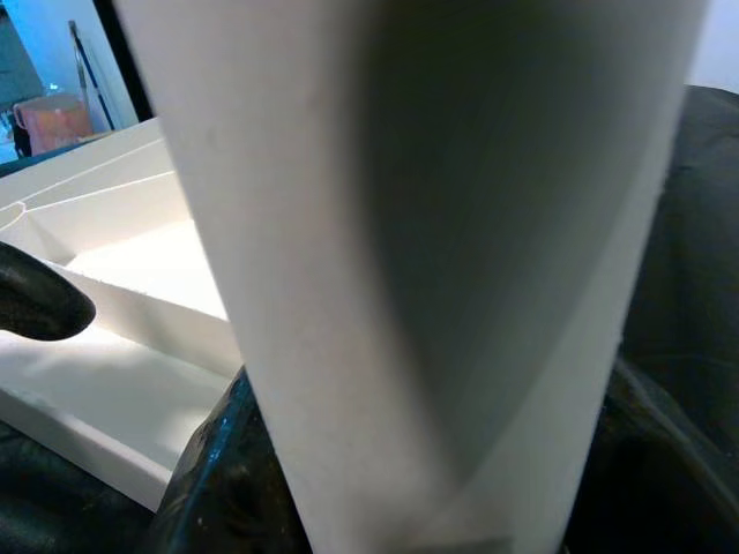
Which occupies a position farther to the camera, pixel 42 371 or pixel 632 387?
pixel 42 371

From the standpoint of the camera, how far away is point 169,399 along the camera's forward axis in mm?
181

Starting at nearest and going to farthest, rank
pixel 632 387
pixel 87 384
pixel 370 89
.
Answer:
pixel 370 89 < pixel 632 387 < pixel 87 384

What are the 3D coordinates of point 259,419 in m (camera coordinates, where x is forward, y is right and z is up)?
(0.063, -0.015, -0.020)

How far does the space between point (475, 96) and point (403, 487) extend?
0.043 metres

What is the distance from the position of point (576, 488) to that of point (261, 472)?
0.042 m

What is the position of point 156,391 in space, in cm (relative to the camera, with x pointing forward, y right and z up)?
(18.5, -8.5, -4.8)

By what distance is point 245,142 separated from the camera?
0.048m

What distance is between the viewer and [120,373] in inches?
7.57

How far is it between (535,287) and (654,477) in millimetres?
30

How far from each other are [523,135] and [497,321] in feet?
0.064

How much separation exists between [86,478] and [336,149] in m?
0.170

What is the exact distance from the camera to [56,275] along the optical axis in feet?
0.402

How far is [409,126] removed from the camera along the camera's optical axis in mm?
42

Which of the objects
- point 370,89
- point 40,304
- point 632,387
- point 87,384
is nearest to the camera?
point 370,89

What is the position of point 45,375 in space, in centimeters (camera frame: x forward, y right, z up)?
(19.4, -13.6, -4.3)

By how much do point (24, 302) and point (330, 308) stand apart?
0.105m

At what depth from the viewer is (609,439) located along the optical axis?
0.198 feet

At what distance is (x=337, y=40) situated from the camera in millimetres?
41

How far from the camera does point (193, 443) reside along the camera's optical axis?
64mm

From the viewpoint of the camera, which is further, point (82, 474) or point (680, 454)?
point (82, 474)

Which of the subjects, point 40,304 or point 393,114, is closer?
point 393,114

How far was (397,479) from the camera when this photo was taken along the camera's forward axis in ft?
0.174
